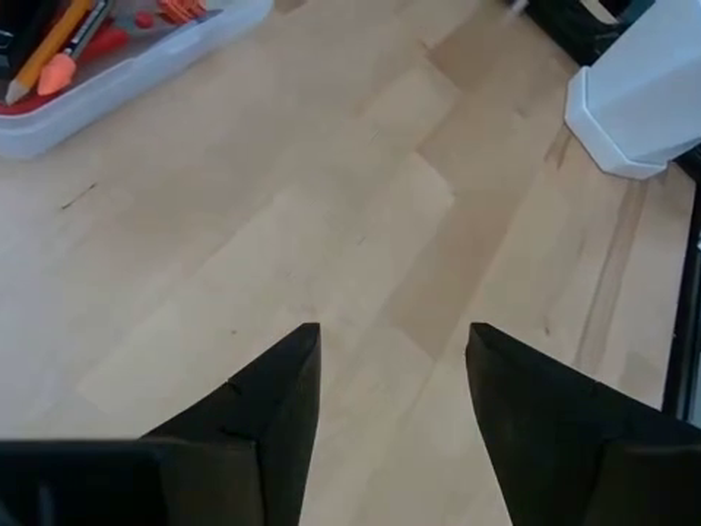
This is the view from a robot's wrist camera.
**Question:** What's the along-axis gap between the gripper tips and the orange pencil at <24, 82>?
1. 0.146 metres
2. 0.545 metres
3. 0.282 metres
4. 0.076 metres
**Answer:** 1

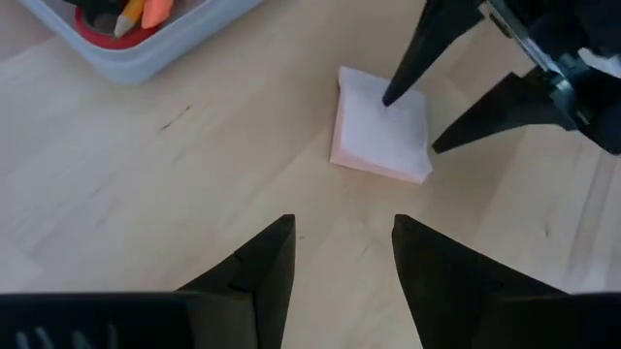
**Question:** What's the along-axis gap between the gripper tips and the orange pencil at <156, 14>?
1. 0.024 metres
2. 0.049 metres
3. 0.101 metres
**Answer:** 3

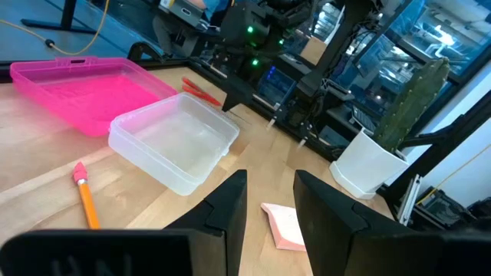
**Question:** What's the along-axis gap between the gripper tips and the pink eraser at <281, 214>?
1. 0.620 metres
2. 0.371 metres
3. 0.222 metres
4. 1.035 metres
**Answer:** 3

